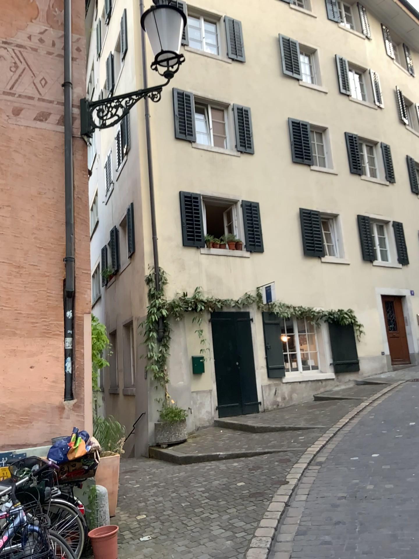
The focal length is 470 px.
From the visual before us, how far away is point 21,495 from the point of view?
3.31 m

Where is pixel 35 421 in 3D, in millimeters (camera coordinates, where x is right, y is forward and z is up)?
(-1560, 4168, -1275)

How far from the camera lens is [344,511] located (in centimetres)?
431

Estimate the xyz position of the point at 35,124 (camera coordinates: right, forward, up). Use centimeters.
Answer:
(-179, 478, 156)

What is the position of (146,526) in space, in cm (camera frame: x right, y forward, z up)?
(-61, 447, -237)

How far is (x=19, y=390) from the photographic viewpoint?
4148 millimetres

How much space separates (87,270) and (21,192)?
0.97 metres

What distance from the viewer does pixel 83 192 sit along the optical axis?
4.80m

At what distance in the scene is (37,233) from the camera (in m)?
4.49

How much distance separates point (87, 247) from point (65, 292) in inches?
20.1

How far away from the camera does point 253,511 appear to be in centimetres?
452

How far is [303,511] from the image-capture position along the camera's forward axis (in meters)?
4.41

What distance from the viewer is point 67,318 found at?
4.50m

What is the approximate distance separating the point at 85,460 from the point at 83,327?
3.95 ft

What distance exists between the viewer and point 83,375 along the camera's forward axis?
4.42 m
